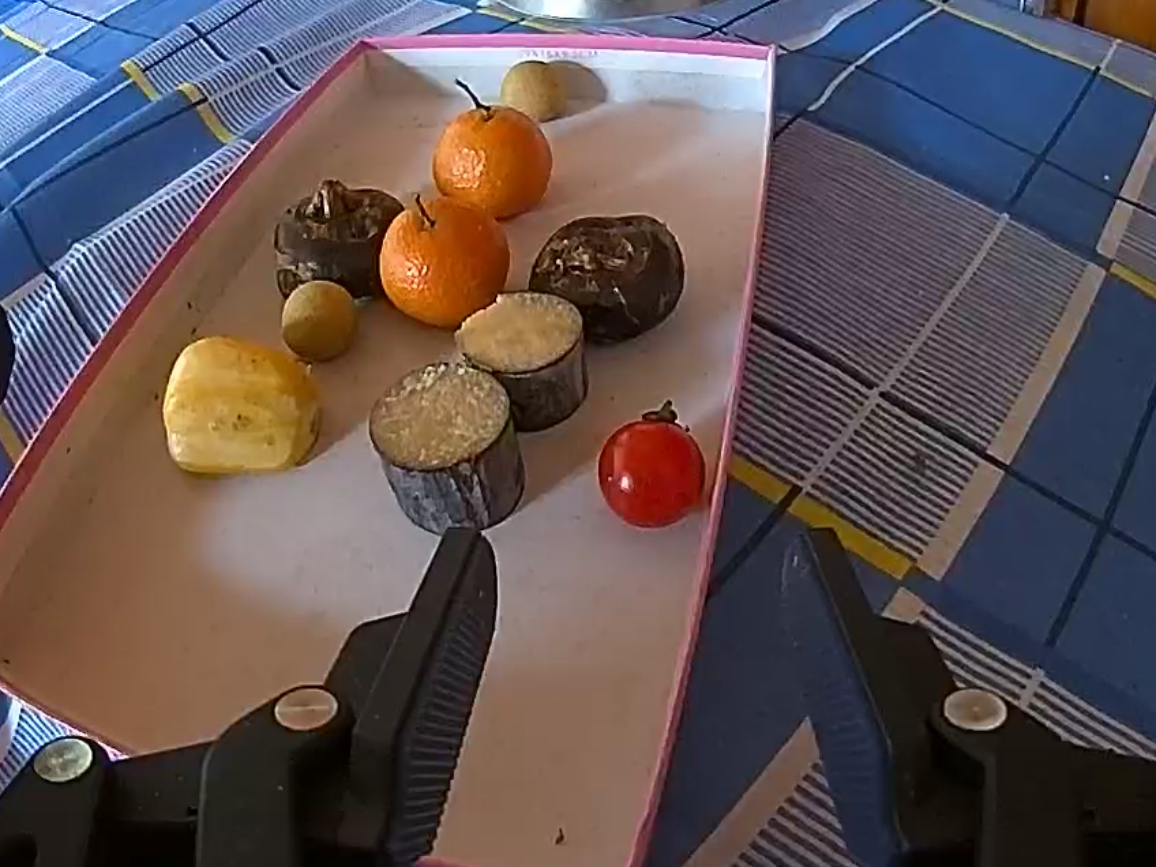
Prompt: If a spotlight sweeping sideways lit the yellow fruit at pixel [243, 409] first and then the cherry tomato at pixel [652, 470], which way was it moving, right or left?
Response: right

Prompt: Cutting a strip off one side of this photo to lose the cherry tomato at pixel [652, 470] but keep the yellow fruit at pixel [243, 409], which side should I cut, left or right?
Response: right

